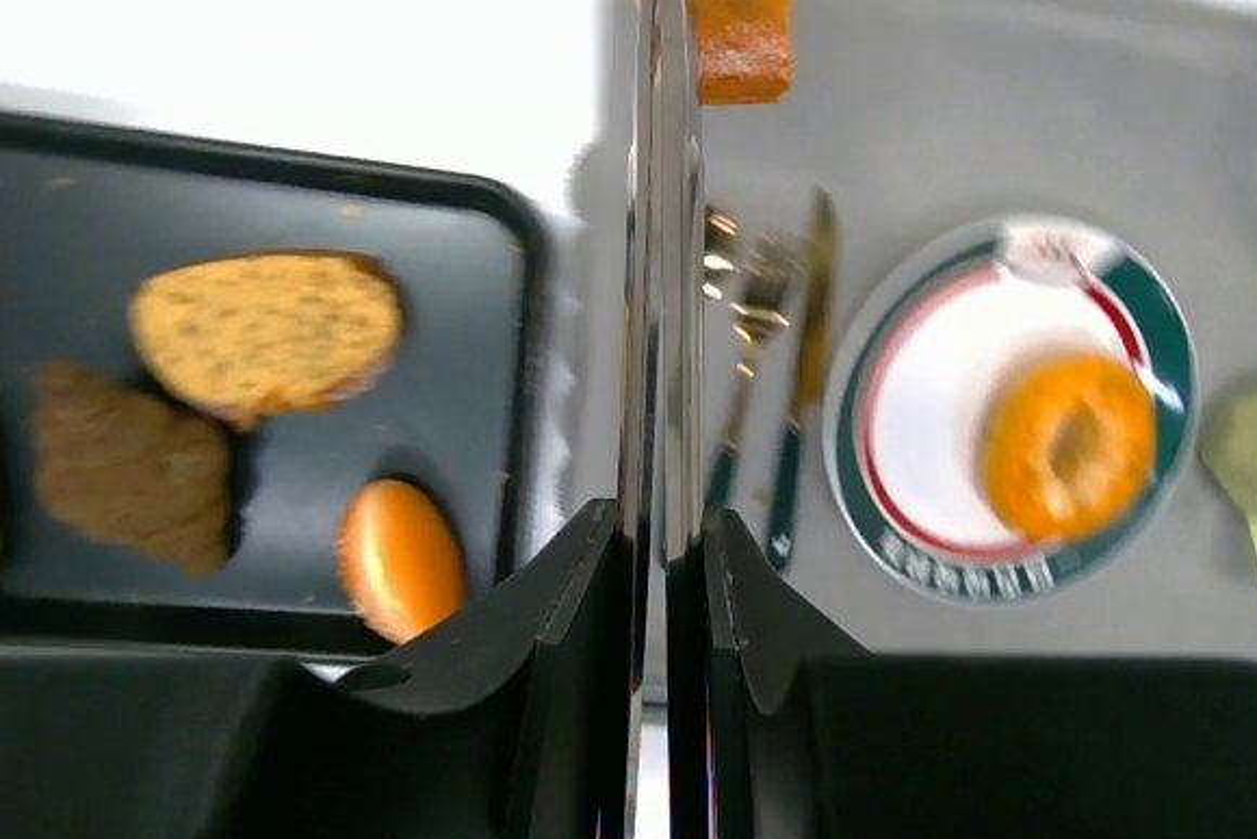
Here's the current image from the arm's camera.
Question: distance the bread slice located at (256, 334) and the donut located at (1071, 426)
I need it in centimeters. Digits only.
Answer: 38.5

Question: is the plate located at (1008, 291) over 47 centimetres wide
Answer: nope

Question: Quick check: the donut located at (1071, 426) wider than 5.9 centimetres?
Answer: yep

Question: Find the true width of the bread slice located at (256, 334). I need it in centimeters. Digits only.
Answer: 7.0

